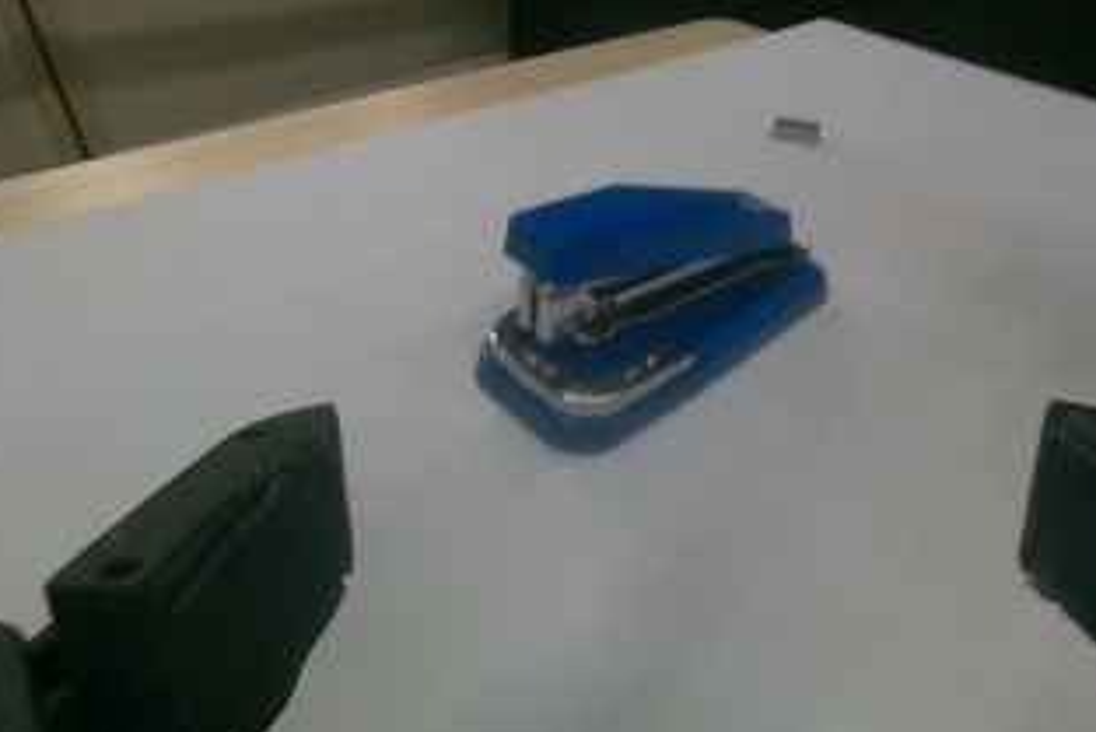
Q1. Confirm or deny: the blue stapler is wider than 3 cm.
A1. Yes.

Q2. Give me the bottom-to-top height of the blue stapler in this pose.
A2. It stands 5.8 cm high.

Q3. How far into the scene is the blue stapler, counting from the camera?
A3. Around 23.3 cm.

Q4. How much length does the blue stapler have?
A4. That's around 11.1 cm.

